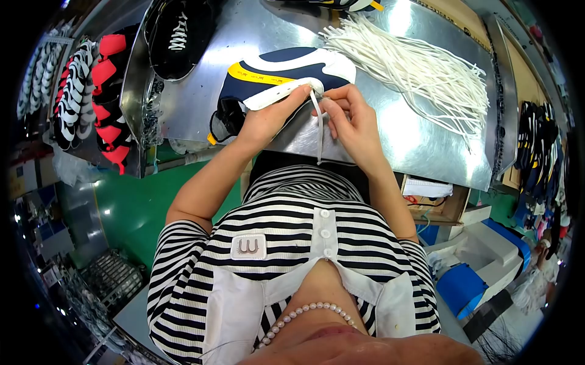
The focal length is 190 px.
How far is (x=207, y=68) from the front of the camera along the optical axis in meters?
0.36

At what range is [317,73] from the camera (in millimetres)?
239

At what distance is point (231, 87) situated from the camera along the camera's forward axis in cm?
22.6

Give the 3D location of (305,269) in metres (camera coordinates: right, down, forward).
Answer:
(0.011, 0.095, 0.171)

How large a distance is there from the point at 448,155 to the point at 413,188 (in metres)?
0.16

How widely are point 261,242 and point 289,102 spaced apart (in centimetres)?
18.2

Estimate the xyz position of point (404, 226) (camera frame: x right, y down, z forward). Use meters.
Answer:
(0.200, 0.093, 0.286)

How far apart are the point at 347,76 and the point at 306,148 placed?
181 millimetres

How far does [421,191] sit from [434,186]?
0.181 ft

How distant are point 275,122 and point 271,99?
3.2 cm

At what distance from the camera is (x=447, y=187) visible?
18.15 inches

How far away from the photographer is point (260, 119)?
0.781 ft

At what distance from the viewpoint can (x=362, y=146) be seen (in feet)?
0.76

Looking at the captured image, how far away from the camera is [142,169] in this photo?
43.2cm

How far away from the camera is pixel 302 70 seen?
0.23 metres

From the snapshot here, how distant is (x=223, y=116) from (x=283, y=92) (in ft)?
0.33

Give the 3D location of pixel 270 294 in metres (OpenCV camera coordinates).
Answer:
(-0.022, 0.115, 0.152)

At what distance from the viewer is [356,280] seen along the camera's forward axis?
0.17 meters
